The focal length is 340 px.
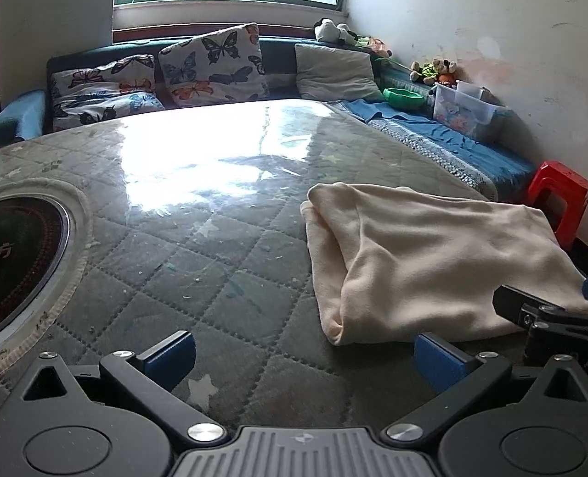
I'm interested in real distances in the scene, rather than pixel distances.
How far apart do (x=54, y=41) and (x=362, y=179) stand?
204.5 cm

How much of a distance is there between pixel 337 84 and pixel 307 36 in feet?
2.49

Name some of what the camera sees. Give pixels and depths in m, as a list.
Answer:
- quilted table [221,269]: 0.240 m
- cream garment [432,260]: 0.240 m

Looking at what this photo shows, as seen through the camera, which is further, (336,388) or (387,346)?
(387,346)

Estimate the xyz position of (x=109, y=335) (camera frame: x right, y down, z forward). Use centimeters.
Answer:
(-11.3, 5.7, 17.9)

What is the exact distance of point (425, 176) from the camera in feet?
1.39

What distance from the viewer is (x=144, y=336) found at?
0.18 meters

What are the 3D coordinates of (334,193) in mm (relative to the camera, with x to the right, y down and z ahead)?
(33, -37, 279)

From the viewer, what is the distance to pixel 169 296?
212 mm

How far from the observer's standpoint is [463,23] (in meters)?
1.72

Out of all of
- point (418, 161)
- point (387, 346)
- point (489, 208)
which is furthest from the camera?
point (418, 161)

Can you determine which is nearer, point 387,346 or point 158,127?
point 387,346

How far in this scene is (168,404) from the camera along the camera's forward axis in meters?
0.07

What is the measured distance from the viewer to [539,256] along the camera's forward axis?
9.94 inches

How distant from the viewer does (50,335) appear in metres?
0.17

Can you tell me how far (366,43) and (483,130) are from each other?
3.883 feet

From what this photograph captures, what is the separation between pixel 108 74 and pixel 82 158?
151.0 cm

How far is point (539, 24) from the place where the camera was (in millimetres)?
1260
